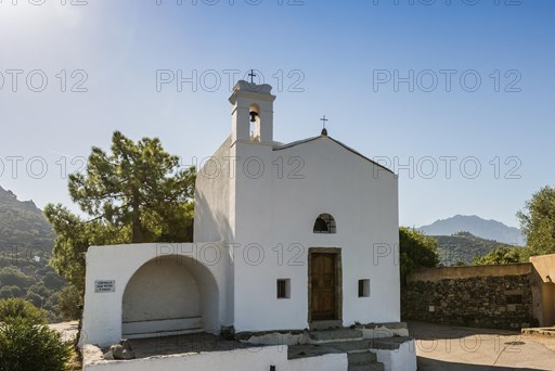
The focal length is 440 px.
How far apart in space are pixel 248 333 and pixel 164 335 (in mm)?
3074

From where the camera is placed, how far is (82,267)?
754 inches

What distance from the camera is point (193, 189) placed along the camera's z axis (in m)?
21.0

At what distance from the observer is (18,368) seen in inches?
336

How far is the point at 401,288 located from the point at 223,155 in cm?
1327

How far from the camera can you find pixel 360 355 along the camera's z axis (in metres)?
10.8

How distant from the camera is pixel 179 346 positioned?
1059cm

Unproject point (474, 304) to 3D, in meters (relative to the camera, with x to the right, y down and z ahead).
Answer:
(8.37, 5.07, 19.13)

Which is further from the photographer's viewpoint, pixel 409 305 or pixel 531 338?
pixel 409 305

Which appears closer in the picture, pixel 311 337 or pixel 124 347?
pixel 124 347

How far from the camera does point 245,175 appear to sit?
11.9m

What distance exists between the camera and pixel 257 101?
1271cm

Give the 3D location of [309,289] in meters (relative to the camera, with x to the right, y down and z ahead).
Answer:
(0.88, 2.89, 12.36)

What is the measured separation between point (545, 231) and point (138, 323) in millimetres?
22001

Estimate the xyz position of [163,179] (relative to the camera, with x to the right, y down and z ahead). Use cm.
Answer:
(-530, -27, 2041)

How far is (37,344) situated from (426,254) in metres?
18.9

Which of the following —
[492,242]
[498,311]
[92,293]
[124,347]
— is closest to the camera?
[124,347]

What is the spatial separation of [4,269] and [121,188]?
49432mm

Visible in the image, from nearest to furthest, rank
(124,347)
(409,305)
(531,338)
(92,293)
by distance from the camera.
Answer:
(124,347) < (92,293) < (531,338) < (409,305)

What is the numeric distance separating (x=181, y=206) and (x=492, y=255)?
66.9ft

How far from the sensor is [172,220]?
2035 cm

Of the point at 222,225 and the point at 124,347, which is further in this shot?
the point at 222,225

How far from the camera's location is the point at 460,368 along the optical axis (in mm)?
11500
